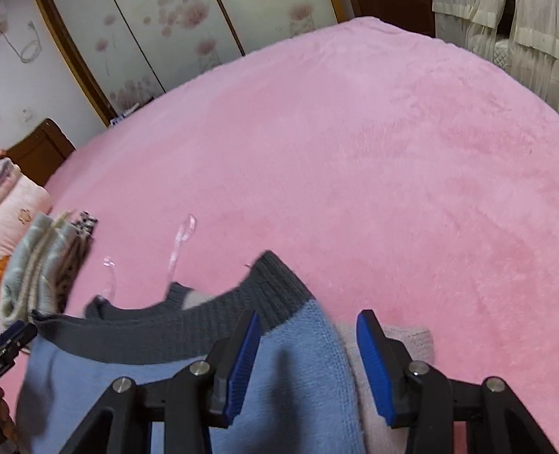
Q: Guess how far the surface at 186,310 is from the lens. Tell me briefly.
A: 20.2 cm from the camera.
Q: What is the distance between the camera and the surface at 202,399? Tell me briefly.
A: Around 6.6 cm.
Q: Compute the depth of the surface at 472,288 in camera coordinates. Tell me briefly.
A: Somewhere near 13.2 cm.
Q: What's the range from the camera to the surface at 114,135? Tell me briefly.
A: Depth: 116.2 cm.
Q: Between the surface at 186,310 and the surface at 261,172, what's the distance? Tell me briefly.
A: 17.1 cm
